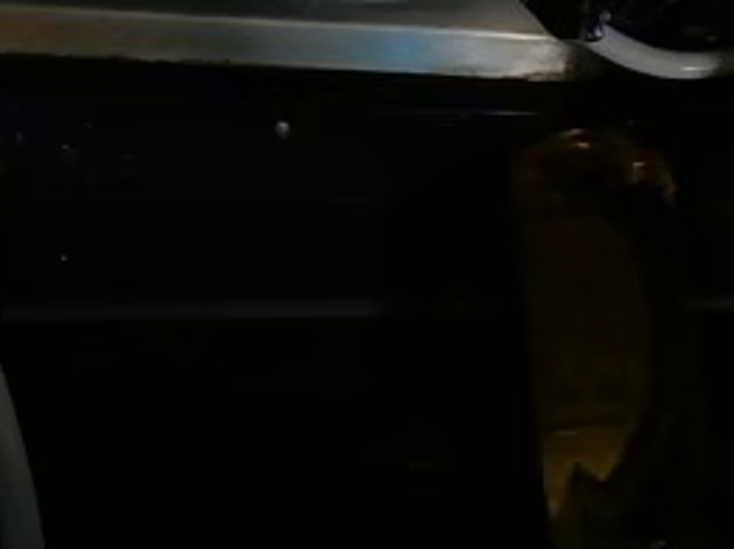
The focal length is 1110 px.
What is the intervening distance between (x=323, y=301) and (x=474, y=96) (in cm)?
11.7

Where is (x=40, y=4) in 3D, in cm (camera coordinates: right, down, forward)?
(-11.5, -9.6, 40.1)

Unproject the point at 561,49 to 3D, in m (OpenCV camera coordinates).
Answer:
(0.076, -0.088, 0.424)

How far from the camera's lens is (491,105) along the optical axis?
0.451 metres

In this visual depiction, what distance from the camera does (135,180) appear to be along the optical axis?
0.473 metres

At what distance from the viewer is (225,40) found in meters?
0.415

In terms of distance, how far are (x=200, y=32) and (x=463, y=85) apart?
0.104 meters

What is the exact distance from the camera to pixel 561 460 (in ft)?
1.447

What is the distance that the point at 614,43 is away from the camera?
39.0 centimetres

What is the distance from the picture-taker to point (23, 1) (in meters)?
0.400

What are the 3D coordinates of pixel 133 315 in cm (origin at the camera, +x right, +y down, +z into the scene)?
(-9.7, 1.6, 48.5)

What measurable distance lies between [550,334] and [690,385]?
67 millimetres

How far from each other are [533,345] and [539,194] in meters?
0.064

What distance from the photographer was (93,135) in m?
0.447

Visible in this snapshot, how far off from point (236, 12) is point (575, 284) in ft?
0.577

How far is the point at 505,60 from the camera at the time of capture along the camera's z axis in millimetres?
430

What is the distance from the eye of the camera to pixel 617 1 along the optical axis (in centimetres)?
8.3
